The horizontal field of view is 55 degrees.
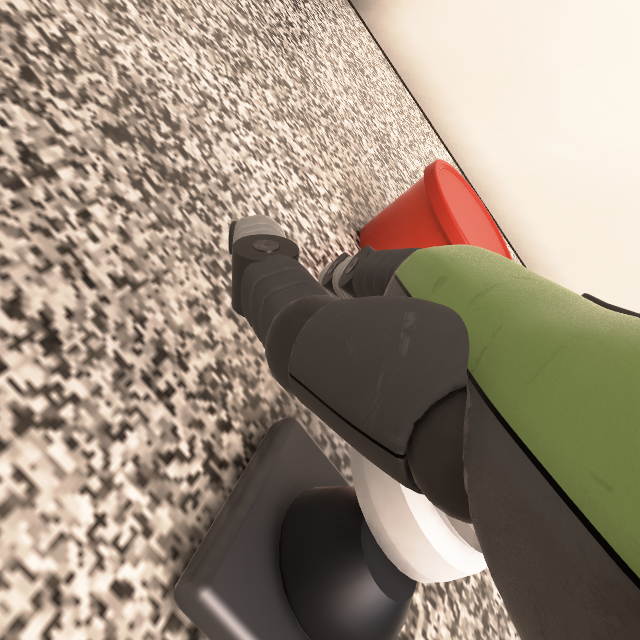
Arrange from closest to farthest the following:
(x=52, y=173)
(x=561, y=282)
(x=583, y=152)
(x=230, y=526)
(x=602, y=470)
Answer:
(x=602, y=470) < (x=230, y=526) < (x=52, y=173) < (x=583, y=152) < (x=561, y=282)

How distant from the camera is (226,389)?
24.6 centimetres

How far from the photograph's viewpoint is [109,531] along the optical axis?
17.8 cm

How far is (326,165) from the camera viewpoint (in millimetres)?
441

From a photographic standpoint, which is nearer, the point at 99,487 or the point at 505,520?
the point at 505,520

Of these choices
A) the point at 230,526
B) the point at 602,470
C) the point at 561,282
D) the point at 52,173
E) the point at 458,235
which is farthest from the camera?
the point at 561,282

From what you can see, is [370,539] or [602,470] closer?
[602,470]

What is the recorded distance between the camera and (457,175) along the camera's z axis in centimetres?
43.4

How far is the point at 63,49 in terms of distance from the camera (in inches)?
10.45

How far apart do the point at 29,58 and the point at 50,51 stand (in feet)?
0.050

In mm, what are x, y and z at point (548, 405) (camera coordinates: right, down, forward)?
(27, 10, 71)

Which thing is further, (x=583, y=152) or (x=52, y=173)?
(x=583, y=152)

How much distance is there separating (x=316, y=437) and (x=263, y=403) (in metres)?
0.034

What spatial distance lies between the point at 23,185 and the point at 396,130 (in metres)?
0.488

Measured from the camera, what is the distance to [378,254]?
6.76 inches

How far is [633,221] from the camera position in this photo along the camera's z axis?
77.5 centimetres

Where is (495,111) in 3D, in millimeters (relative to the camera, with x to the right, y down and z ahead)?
(220, -262, 764)

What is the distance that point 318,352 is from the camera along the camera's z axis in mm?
111

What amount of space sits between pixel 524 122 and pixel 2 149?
2.247ft

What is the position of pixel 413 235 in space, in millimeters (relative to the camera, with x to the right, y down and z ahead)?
(59, -54, 387)

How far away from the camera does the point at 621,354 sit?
0.070 metres

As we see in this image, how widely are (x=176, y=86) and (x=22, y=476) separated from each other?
232 millimetres

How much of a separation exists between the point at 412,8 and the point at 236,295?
2.318ft
